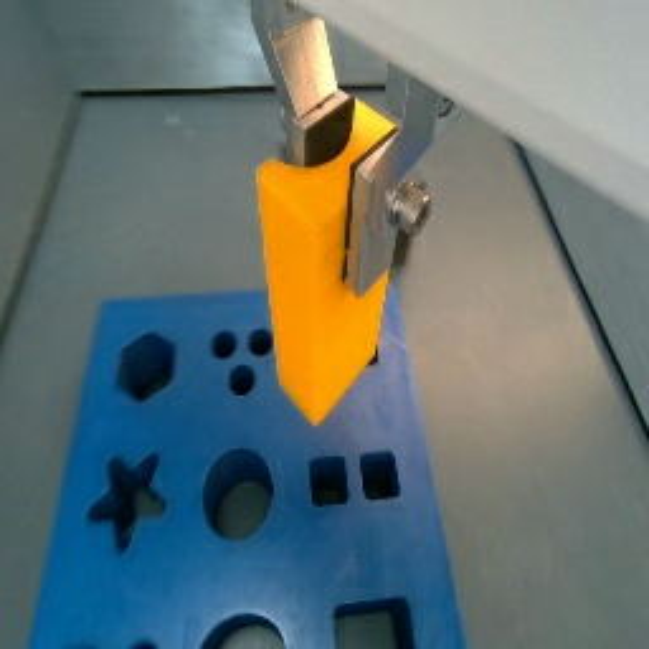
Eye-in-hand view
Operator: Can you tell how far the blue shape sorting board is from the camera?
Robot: Roughly 23.8 cm.
